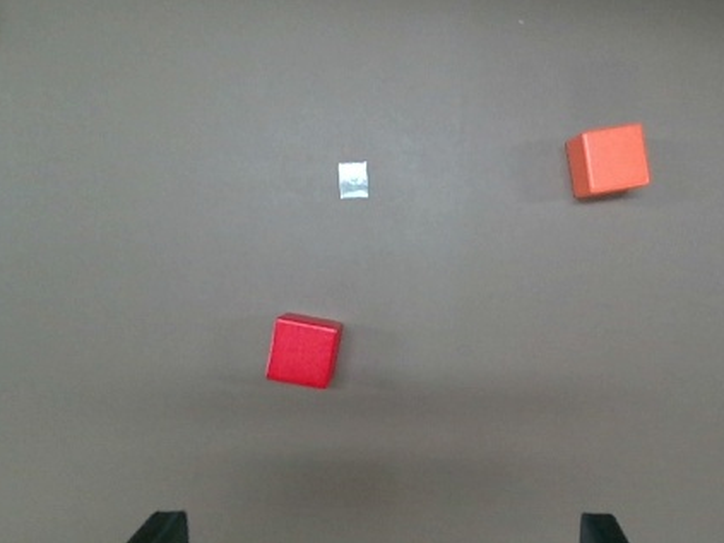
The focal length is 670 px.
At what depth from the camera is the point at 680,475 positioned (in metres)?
0.558

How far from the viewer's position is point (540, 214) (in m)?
0.559

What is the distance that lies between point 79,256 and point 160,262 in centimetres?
6.7

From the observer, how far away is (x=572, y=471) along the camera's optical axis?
0.563m

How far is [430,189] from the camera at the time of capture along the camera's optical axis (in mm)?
564

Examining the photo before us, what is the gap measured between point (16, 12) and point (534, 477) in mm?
586

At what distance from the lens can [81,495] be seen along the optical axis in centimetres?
58.4

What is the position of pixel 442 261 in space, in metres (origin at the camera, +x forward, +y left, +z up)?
(0.565, -0.070, 0.009)

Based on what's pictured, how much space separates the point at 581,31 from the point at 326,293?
31.3cm

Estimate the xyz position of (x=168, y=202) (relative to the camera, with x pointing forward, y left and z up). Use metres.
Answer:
(0.575, 0.161, 0.057)

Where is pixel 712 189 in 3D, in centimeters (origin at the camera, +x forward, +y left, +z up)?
(55.1, -30.6, 7.2)

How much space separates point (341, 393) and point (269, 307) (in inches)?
3.75

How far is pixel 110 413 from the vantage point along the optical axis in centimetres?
58.1

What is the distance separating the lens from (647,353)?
0.557m

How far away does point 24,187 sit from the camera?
580 mm

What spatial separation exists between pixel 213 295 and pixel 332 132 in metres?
0.171

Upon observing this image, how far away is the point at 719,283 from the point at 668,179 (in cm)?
10.3

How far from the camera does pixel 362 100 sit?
0.564 meters
